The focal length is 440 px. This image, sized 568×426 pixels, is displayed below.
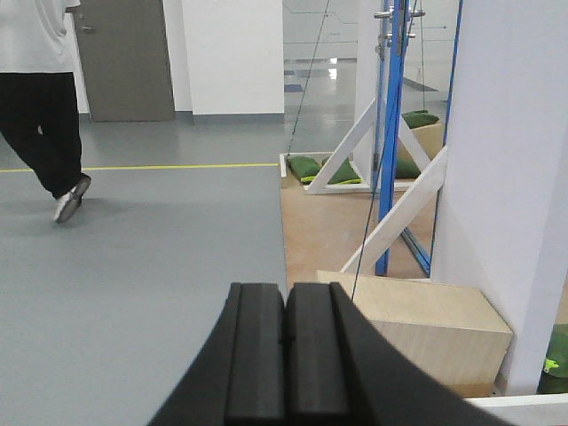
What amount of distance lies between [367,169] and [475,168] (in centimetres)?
142.1

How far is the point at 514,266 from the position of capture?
1109mm

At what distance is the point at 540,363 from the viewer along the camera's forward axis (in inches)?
44.03

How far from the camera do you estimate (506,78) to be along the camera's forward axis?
1.123 metres

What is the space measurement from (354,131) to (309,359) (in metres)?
2.521

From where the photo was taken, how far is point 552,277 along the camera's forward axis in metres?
1.023

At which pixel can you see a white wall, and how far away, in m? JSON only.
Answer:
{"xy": [510, 177], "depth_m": 1.111}

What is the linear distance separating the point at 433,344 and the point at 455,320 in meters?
0.083

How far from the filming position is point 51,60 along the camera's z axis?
2.239 meters

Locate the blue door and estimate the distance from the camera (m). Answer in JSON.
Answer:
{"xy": [392, 106], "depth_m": 1.512}

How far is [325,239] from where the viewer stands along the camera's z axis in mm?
2140

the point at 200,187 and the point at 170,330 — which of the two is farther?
the point at 200,187

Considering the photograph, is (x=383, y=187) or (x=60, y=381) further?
(x=383, y=187)

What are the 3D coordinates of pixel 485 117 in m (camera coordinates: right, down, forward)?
(0.569, -0.227, 1.244)

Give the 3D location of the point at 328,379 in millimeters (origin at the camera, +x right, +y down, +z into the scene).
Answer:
(8, 34, 82)

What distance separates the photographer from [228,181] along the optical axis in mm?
2985

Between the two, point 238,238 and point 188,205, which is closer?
point 238,238

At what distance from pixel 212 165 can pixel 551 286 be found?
262.6 centimetres

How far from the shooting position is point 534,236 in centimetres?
101.8
